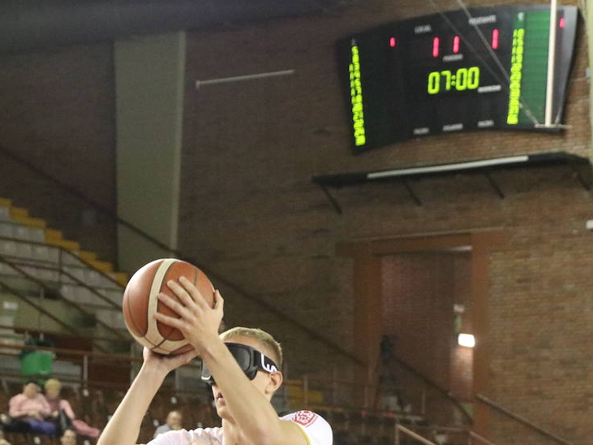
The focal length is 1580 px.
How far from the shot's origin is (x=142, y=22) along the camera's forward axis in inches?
916

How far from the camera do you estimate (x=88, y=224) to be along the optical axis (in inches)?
993

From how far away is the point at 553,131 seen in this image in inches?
840

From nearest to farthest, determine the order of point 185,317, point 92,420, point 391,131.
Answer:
point 185,317
point 92,420
point 391,131

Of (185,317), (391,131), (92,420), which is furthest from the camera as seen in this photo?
(391,131)

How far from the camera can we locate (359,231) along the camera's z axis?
76.0ft

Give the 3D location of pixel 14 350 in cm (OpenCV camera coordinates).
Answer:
(-373, 169, 2074)

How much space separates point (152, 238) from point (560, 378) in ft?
22.9

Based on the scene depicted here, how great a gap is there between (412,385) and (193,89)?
5.76 metres

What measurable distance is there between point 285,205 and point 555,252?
14.4ft

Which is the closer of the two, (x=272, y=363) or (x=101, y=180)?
(x=272, y=363)

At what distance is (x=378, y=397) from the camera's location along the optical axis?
23142 millimetres

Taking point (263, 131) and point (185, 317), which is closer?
point (185, 317)

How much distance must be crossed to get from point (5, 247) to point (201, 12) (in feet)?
15.0

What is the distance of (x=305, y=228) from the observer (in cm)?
2362

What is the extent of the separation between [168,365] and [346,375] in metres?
19.1

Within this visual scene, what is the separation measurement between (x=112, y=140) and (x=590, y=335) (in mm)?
8387

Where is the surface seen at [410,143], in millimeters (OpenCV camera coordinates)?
(1612, -1122, 22402)

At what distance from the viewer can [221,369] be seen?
12.9ft

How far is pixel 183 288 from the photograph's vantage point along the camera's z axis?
156 inches

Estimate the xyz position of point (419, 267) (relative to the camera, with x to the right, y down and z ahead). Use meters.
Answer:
(2.11, 0.77, 26.96)

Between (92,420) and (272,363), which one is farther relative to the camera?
(92,420)

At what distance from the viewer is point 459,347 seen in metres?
27.0
